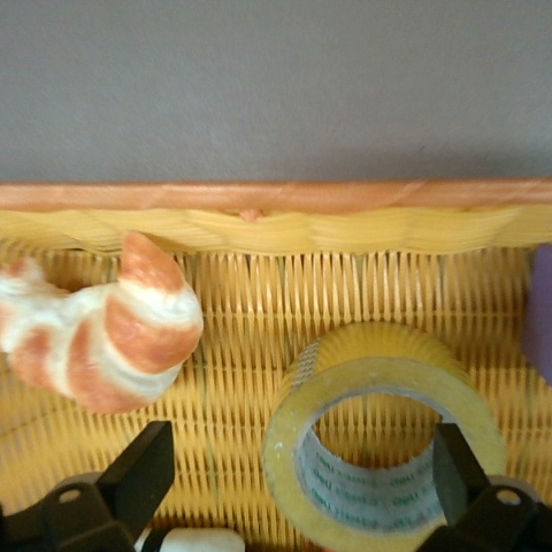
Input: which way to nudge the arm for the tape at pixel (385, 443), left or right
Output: right
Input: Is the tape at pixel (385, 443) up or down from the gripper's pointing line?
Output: down
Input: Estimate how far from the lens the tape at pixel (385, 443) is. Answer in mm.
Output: 262
